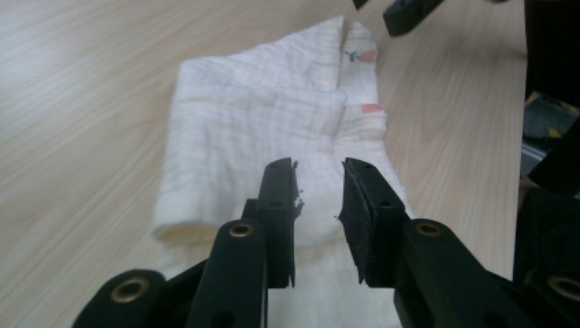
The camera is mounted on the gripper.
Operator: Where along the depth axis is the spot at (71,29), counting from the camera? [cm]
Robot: Roughly 22.6 cm from the viewpoint.
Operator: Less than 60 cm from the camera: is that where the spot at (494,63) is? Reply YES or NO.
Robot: YES
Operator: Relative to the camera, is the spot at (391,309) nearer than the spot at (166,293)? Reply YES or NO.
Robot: NO
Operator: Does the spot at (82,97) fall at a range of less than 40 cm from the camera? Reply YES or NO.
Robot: YES
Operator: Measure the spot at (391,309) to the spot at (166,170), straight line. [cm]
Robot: approx 13.5 cm
